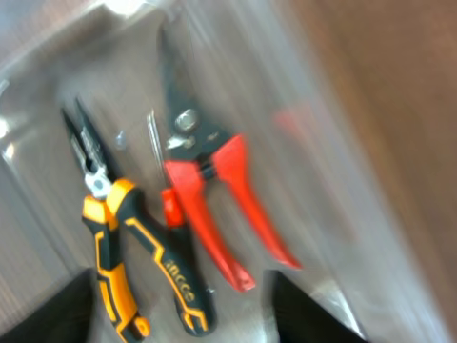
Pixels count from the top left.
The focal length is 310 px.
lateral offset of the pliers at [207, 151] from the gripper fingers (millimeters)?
right by 14 millimeters
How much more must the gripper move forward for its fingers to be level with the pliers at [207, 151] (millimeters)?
107 millimeters
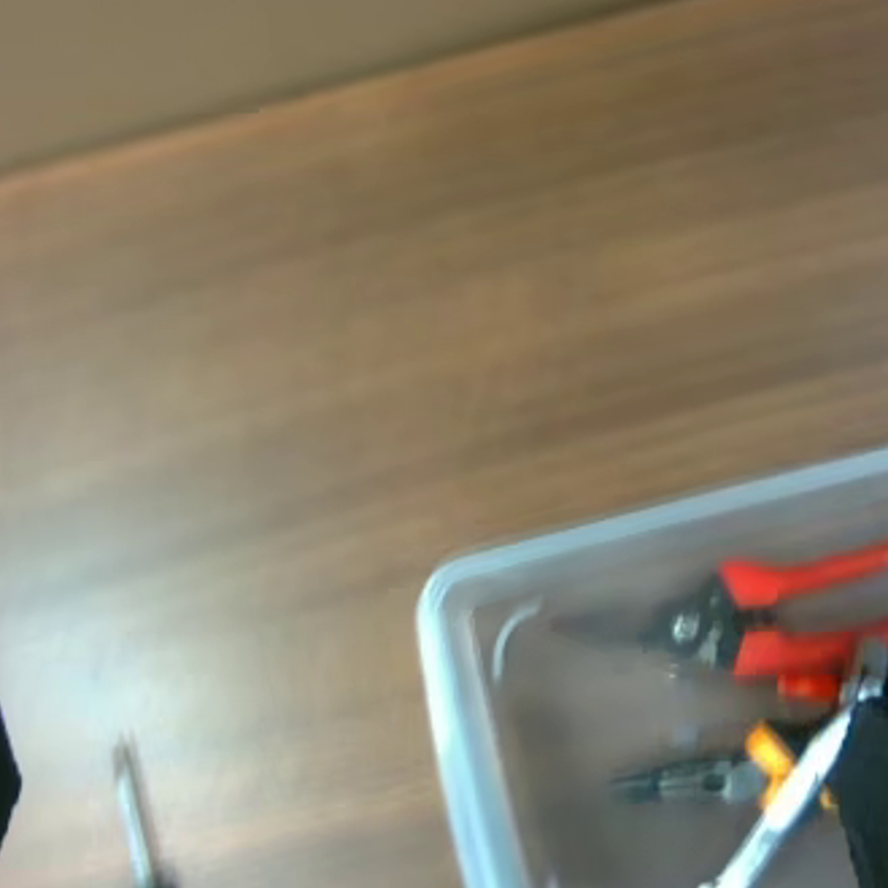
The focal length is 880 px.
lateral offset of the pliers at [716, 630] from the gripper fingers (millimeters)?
right by 126 millimeters
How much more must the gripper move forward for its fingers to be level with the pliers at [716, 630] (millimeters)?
239 millimeters
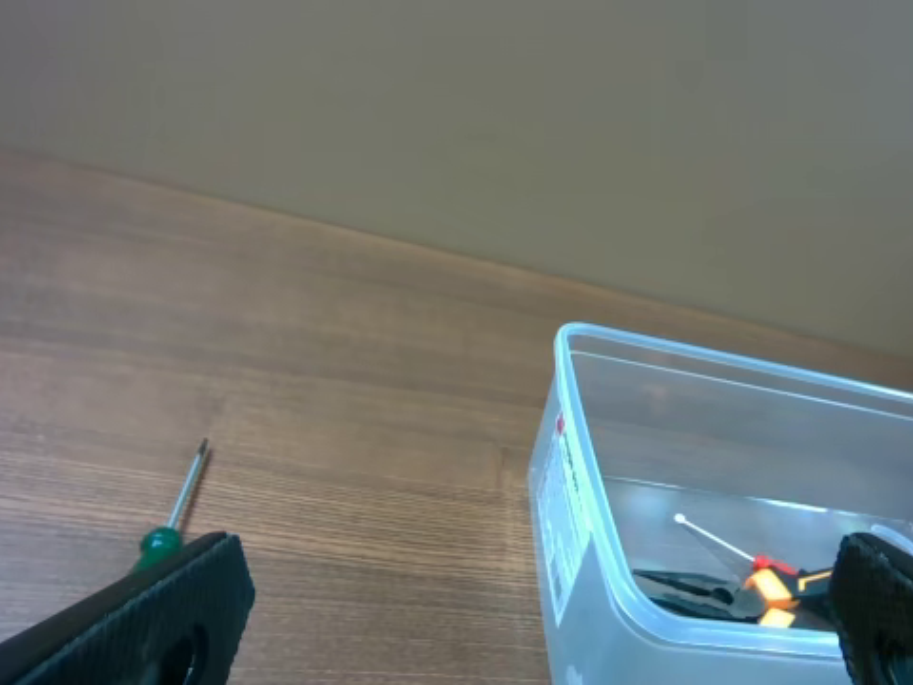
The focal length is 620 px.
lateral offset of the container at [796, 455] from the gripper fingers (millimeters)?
right by 161 millimeters
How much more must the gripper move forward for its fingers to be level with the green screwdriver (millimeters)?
122 millimeters
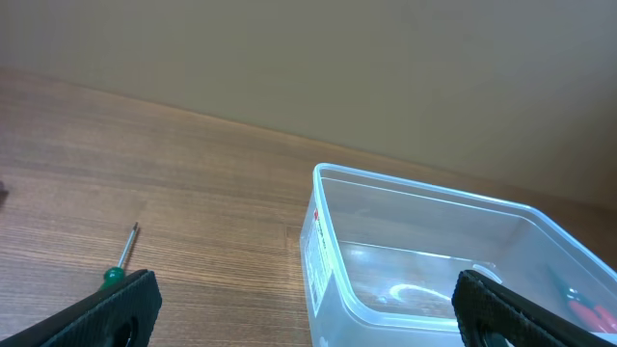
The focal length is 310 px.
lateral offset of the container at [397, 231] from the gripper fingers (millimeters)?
right by 110 millimeters
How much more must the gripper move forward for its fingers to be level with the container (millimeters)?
249 millimeters
